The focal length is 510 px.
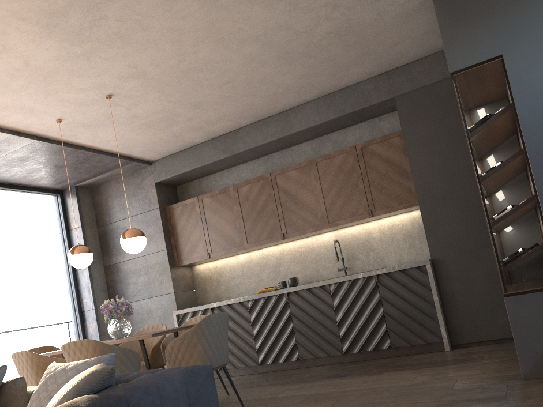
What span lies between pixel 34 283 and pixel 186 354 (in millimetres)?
3608

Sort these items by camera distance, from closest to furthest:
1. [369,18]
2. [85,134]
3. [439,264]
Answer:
[369,18] → [439,264] → [85,134]

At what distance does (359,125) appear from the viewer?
20.8ft

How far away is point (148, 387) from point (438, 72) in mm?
4543

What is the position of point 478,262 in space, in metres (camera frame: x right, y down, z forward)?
(2.08, 0.59, 5.13)

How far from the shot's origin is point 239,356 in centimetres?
621

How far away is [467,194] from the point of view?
524 centimetres

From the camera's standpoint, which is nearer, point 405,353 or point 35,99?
point 35,99

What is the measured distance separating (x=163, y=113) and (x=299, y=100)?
157 centimetres

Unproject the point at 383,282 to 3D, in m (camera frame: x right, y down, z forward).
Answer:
(1.21, 0.85, 5.49)

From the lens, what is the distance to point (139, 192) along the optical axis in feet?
23.7

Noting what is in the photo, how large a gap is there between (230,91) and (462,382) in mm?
3555

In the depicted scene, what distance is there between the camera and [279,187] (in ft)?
21.0

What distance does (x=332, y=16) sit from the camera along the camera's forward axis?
4405mm

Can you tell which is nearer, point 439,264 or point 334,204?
point 439,264

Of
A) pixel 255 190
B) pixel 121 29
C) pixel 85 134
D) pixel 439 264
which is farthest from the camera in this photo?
pixel 255 190

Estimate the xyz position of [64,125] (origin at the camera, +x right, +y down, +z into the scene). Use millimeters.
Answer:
(-2177, -811, 5418)

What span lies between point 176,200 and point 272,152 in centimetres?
166

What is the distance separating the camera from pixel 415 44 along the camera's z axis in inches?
206

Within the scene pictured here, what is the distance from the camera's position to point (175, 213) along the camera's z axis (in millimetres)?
7096

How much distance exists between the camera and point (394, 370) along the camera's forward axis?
181 inches

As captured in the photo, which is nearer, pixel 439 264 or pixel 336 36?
pixel 336 36

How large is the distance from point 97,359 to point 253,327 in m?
3.53
